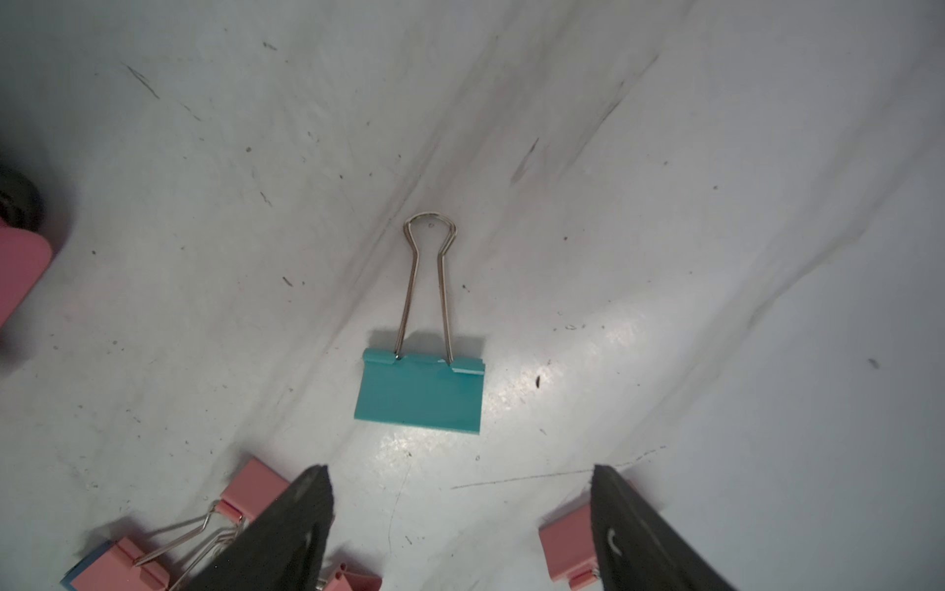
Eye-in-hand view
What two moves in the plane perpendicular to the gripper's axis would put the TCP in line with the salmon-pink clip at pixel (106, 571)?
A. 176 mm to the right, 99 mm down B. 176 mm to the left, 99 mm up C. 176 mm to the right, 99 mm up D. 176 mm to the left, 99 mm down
D
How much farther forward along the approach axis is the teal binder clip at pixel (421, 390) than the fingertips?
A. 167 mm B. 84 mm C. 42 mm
C
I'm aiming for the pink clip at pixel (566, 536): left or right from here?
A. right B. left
A
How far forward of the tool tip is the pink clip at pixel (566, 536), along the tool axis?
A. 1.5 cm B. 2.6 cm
B
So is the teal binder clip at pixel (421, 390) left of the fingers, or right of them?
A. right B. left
B
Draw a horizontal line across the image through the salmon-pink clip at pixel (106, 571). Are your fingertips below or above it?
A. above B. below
A
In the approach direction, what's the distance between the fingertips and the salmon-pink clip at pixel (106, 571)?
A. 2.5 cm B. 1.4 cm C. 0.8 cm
A
